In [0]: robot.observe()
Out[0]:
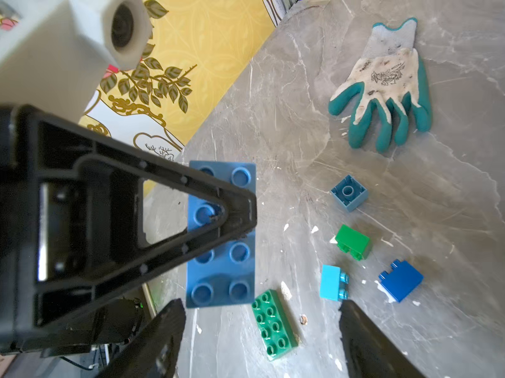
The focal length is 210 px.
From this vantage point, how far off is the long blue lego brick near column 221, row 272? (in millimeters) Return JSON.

{"result_mm": 107}

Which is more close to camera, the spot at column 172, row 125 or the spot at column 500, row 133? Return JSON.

{"result": "spot at column 500, row 133"}

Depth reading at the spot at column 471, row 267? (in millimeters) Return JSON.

{"result_mm": 196}

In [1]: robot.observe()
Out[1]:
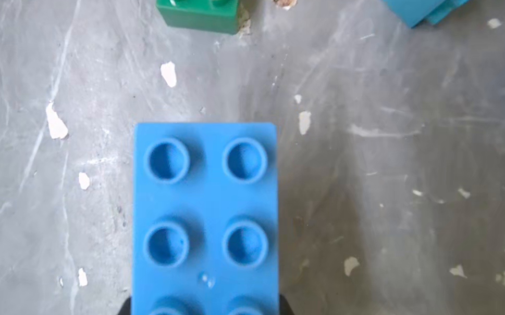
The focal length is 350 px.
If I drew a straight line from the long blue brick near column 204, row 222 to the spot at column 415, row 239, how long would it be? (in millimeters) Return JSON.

{"result_mm": 111}

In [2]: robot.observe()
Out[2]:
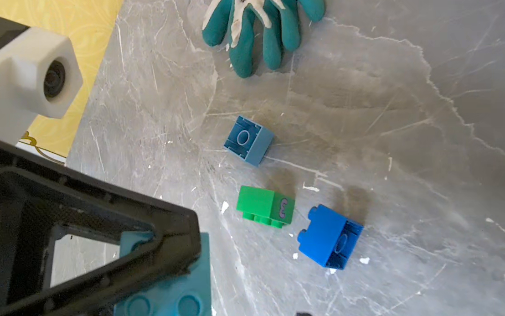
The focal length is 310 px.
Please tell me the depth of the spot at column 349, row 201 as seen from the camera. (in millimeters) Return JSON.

{"result_mm": 234}

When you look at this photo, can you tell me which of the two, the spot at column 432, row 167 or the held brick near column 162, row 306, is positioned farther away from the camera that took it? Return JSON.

{"result": "spot at column 432, row 167"}

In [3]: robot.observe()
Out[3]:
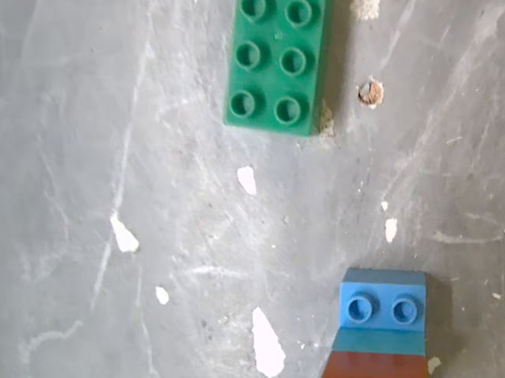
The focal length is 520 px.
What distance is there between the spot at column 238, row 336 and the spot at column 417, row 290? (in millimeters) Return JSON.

{"result_mm": 79}

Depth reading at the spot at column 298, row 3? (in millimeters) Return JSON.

{"result_mm": 180}

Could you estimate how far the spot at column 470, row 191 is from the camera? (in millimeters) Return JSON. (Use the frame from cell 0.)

{"result_mm": 219}

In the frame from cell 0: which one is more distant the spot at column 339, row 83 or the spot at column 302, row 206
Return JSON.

{"result": "spot at column 339, row 83"}

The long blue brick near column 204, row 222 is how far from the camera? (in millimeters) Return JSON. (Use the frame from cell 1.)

{"result_mm": 72}

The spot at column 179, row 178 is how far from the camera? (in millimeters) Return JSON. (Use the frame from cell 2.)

{"result_mm": 337}

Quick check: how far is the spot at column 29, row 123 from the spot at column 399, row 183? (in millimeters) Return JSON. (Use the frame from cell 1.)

{"result_mm": 161}

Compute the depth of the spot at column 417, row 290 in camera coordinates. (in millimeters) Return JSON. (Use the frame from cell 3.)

{"result_mm": 179}

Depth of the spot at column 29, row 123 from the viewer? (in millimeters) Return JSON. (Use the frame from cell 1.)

{"result_mm": 148}

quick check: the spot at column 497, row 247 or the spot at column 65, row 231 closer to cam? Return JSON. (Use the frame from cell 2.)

{"result": "spot at column 65, row 231"}

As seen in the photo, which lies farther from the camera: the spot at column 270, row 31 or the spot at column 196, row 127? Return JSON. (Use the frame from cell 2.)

{"result": "spot at column 196, row 127"}

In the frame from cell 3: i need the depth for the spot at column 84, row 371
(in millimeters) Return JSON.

{"result_mm": 244}

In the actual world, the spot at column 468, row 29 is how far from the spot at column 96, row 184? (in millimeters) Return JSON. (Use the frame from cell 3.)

{"result_mm": 158}

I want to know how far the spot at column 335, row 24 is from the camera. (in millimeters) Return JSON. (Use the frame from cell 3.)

{"result_mm": 198}

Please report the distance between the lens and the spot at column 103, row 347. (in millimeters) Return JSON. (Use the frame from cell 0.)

{"result_mm": 372}

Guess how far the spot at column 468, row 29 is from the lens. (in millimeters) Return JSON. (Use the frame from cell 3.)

{"result_mm": 183}

